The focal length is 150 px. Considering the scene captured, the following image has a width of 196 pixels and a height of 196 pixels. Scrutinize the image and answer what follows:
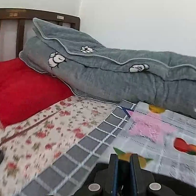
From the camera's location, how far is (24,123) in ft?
1.126

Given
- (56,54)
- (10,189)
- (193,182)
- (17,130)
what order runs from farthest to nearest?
1. (56,54)
2. (17,130)
3. (193,182)
4. (10,189)

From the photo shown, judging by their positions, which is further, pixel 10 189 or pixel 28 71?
pixel 28 71

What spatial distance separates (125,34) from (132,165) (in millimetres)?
797

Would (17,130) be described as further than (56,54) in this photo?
No

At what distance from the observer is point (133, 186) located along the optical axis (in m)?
0.074

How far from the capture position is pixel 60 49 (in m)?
0.521

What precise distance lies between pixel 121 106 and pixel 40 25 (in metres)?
0.451

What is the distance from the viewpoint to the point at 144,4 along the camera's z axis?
26.46 inches

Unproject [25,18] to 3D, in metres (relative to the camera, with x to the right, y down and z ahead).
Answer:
(-0.341, -0.370, 0.555)

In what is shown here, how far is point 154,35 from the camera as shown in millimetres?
691

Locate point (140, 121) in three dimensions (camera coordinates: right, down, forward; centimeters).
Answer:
(11.8, 6.4, 39.3)

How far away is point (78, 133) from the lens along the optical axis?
33.7cm

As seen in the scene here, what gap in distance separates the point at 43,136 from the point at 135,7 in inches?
30.54

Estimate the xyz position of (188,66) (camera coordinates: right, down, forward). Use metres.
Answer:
(0.299, -0.118, 0.429)

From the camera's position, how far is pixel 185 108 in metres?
0.427

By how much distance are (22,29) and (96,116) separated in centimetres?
53.4

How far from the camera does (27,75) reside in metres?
0.501

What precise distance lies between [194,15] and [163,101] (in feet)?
1.684

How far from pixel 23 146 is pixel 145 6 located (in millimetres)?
823

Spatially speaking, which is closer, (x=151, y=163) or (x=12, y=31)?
(x=151, y=163)

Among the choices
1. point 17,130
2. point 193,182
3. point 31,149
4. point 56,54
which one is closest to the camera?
point 193,182

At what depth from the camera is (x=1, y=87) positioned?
41.8 cm
